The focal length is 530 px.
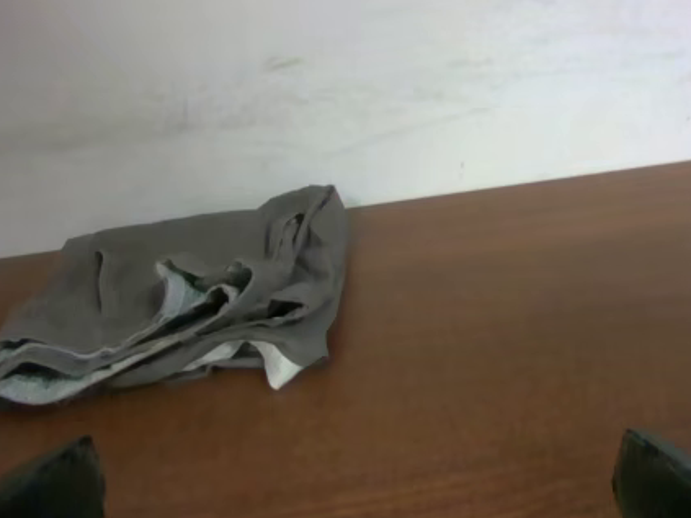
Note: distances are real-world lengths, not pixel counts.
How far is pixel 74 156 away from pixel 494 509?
0.55 m

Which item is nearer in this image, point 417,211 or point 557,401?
point 557,401

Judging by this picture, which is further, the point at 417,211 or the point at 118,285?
the point at 417,211

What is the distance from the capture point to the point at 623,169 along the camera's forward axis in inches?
24.32

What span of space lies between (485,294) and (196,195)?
352mm

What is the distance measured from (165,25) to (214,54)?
53 millimetres

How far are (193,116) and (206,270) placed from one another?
225 mm

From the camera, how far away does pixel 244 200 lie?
61.9cm

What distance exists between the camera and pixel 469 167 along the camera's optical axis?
61.0 cm

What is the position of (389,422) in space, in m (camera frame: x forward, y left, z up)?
(0.332, -0.028, -0.103)

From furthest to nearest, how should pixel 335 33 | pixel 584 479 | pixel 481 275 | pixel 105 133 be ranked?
pixel 105 133
pixel 335 33
pixel 481 275
pixel 584 479

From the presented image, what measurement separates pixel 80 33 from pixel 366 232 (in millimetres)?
347

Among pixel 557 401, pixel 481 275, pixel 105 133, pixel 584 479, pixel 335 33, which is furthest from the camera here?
pixel 105 133

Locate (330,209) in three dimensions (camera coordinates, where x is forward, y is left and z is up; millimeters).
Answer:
(540, 14, 49)

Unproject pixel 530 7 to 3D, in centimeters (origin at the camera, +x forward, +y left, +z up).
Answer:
(53.5, -18.7, 25.5)

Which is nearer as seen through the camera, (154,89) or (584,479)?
(584,479)

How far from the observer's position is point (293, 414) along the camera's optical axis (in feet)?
1.15

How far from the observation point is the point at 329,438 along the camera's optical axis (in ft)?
1.07

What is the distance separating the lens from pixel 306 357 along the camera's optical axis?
1.220 feet

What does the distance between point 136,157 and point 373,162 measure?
0.26 meters

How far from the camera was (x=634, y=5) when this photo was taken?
0.54 metres

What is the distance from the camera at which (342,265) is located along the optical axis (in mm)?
476

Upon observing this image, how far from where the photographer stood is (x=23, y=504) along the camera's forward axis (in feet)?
0.24
